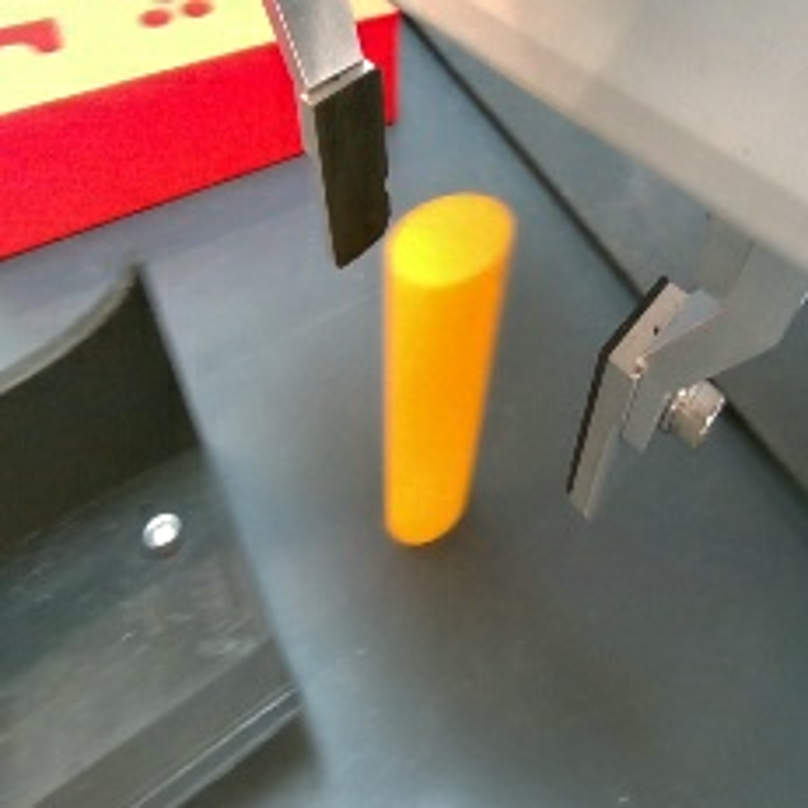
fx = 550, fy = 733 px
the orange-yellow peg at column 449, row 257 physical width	0.03 m.
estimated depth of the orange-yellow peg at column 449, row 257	0.13 m.
